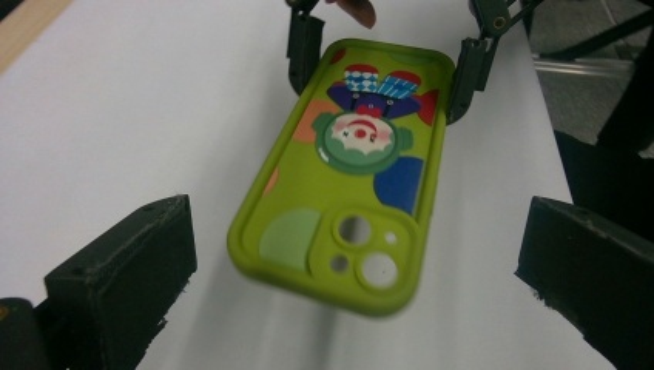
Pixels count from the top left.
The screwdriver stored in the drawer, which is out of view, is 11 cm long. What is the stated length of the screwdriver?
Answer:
The stated length of the screwdriver is 11 cm.
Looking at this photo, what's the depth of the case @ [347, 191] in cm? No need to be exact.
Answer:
14 centimeters
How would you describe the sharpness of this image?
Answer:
Somewhat blurry
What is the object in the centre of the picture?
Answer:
A green phone case
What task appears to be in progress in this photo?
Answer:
Handing over or grasping an item
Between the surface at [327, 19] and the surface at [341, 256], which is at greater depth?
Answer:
The surface at [327, 19]
